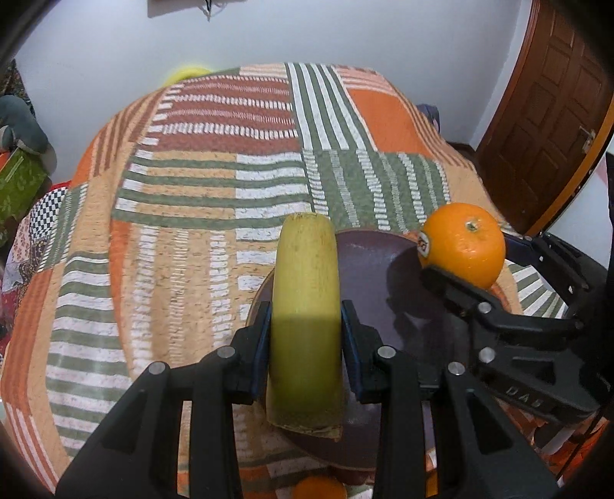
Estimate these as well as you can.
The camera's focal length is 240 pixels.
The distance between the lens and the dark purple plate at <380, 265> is 19 cm.
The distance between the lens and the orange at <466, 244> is 11 cm.
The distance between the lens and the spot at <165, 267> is 17 cm.
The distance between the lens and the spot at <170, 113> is 23 cm.
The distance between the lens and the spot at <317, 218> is 12 cm.
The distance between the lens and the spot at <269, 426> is 12 cm.
